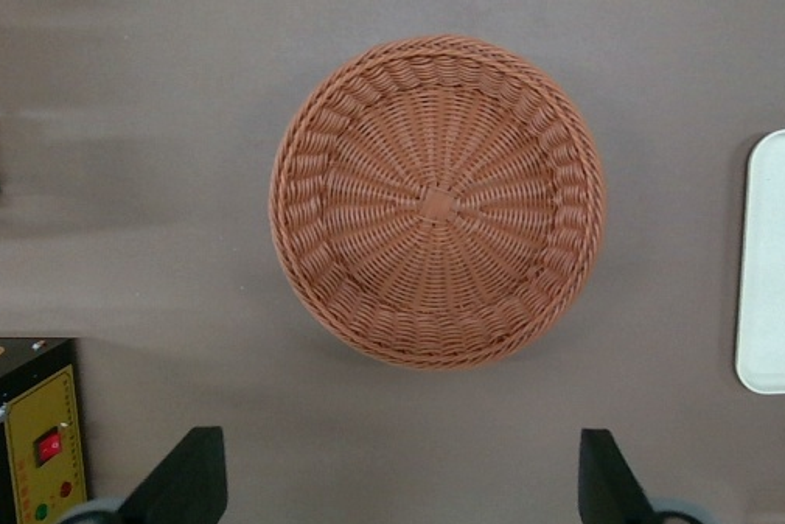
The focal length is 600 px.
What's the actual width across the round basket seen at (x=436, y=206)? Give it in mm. Probably around 288 mm.
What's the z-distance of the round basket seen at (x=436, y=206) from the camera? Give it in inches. About 22.4 in from the camera.
